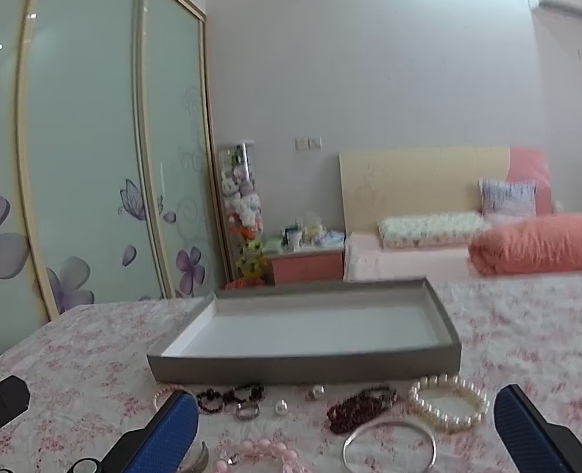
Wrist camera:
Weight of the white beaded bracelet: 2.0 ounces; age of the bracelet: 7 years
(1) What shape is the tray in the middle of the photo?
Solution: The tray is rectangular.
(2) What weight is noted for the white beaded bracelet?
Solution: The white beaded bracelet's weight is noted as 2.0 ounces.
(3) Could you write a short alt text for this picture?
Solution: An empty tray sits on a flower-patterned cloth in a bedroom, with bracelets and other small jewelry laid out in front of it.
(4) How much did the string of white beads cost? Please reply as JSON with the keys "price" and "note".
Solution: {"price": null, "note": "The photo can't show what the white beads cost."}
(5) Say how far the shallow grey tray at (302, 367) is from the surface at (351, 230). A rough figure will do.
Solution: 2.1 m
